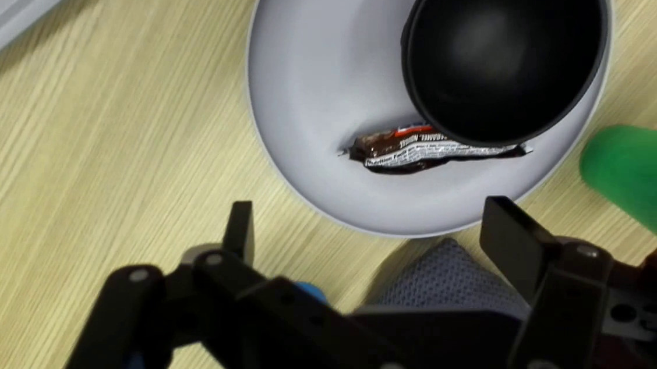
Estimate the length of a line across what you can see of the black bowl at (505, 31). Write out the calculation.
Actual span ≈ 12.2 cm
Edge pixels: (402, 55), (602, 55)
Span in the image = 602 - 402 = 200 px
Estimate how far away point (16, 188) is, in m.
0.335
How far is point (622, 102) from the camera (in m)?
0.339
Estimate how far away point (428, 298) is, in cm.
33.7
